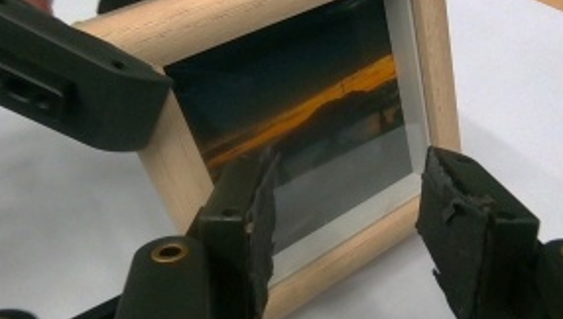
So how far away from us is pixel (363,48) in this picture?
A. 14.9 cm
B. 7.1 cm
A
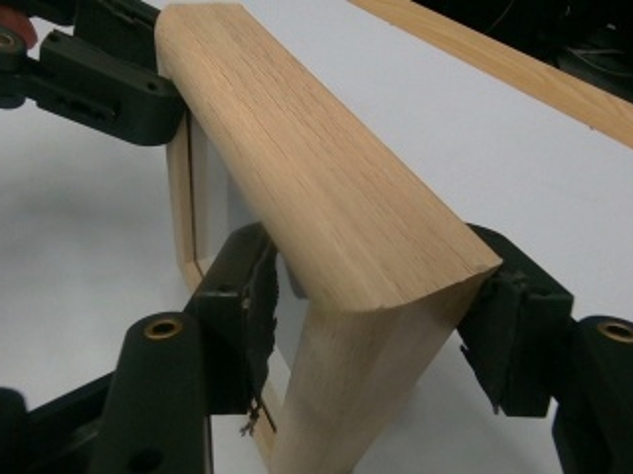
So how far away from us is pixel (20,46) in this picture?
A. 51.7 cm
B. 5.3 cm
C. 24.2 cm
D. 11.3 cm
D
